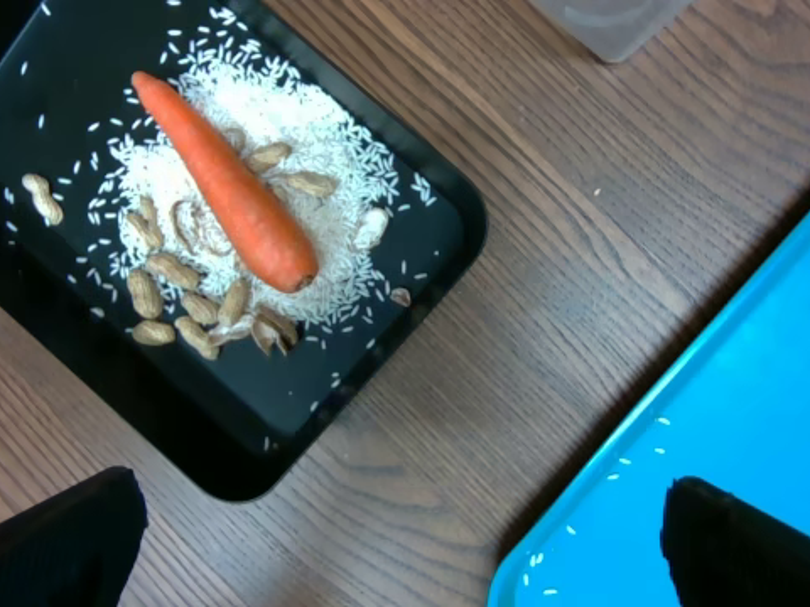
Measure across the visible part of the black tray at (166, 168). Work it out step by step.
Real span ~ 18.9 cm
Edge pixels: (24, 325), (290, 31)
Span in the image = sqrt((290 - 24)**2 + (325 - 31)**2) = 396 px
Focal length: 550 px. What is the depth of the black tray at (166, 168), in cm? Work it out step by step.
Depth = focal length * real span / span in the image = 550 * 18.9 / 396 = 26.2 cm
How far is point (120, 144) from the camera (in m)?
0.277
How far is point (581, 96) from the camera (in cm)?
25.8
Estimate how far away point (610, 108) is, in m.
0.257
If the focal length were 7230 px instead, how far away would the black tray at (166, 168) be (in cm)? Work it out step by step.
Depth = focal length * real span / span in the image = 7230 * 18.9 / 396 = 345.1 cm
